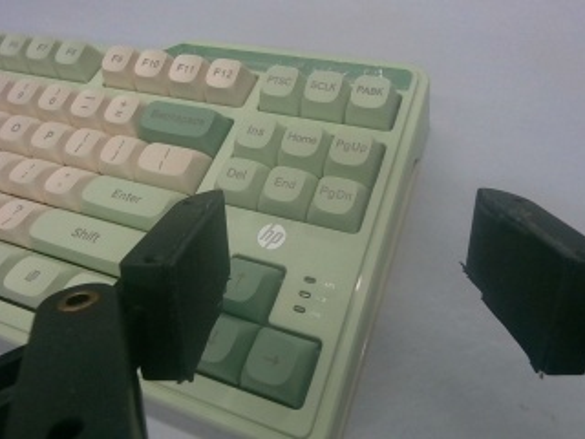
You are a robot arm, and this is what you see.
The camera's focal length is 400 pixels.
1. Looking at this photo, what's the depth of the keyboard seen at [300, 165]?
14.6 centimeters
